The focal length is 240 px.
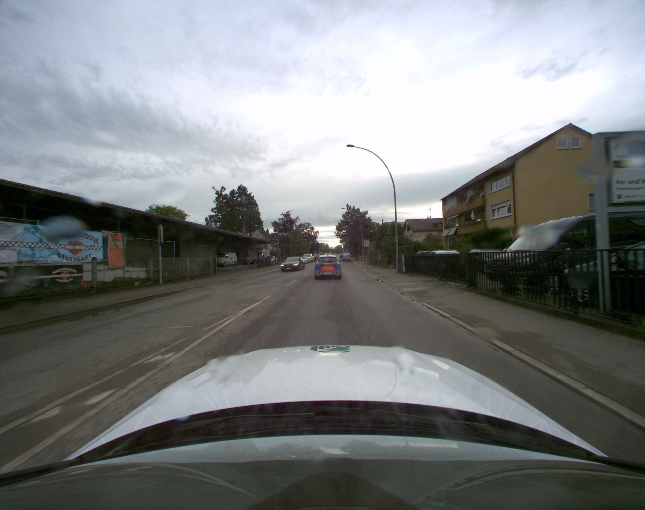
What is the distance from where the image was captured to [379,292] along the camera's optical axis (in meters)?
9.47

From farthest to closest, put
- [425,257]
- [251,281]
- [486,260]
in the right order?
[251,281]
[425,257]
[486,260]

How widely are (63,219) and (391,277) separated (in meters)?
19.2

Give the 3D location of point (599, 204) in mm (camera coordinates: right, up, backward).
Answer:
(5525, 977, -4887)

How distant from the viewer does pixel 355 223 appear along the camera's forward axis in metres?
53.5

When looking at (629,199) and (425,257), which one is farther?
(425,257)

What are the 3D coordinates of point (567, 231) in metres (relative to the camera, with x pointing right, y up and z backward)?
(7.28, 0.65, -7.31)

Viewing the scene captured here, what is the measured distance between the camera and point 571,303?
18.7 ft

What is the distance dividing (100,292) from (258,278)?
887 cm

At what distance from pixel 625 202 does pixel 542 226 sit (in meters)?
3.67

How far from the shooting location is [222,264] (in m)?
30.9

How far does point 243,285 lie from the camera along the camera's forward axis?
13538mm

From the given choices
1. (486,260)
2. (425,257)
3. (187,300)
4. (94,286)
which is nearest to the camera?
(486,260)

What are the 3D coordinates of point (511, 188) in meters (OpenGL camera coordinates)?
(17.40, 6.02, -22.77)

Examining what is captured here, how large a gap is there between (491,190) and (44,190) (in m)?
33.4

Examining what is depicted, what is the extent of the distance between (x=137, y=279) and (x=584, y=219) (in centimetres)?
1946

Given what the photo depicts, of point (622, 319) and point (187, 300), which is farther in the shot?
point (187, 300)

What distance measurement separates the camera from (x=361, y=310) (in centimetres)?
652

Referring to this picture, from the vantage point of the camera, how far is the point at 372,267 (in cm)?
2465

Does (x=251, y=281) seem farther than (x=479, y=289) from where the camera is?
Yes

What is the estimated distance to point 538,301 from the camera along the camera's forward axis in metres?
5.73

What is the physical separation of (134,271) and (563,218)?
1924 centimetres

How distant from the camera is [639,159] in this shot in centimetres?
489
